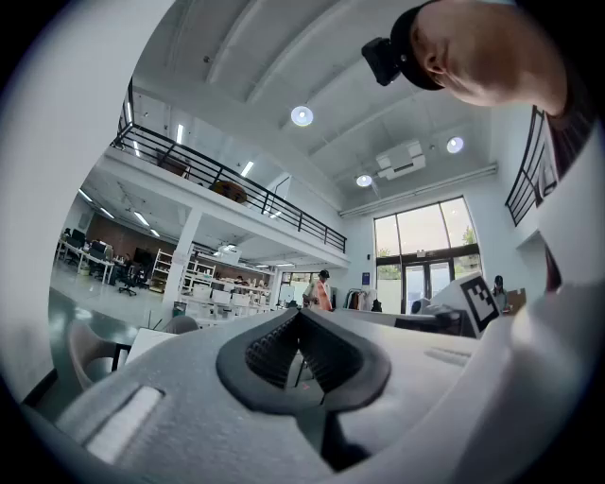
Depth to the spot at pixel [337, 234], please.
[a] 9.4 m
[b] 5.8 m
[b] 5.8 m
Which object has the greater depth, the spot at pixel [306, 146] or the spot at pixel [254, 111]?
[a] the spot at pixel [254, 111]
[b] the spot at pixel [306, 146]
[b] the spot at pixel [306, 146]
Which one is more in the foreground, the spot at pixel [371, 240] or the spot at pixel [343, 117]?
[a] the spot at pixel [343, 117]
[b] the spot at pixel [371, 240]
[a] the spot at pixel [343, 117]
